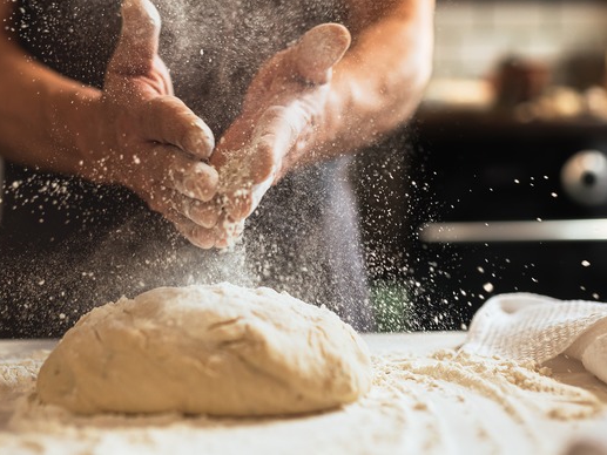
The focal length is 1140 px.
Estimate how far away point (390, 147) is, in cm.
107.7
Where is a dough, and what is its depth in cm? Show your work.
Pixel: (206, 355)
Edges: (46, 360), (368, 353)
Apparent span = √((368 − 46)² + (360 − 353)²) = 322 px
Actual span ≈ 23.0 cm
Distance from the camera = focal length × actual span / apparent span = 1140 × 23.0 / 322 = 81.4 cm
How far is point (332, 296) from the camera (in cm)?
105.6
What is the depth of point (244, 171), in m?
0.898
